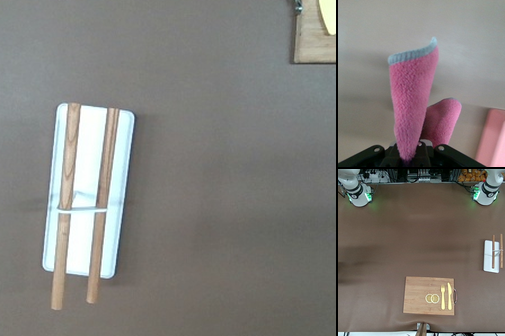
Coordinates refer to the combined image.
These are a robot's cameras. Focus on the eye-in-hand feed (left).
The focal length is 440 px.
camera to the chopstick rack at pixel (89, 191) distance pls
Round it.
0.55 metres

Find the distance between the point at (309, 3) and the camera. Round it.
0.60 metres

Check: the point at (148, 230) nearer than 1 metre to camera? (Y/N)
Y

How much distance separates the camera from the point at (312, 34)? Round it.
0.61 metres

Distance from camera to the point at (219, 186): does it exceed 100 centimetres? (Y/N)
N

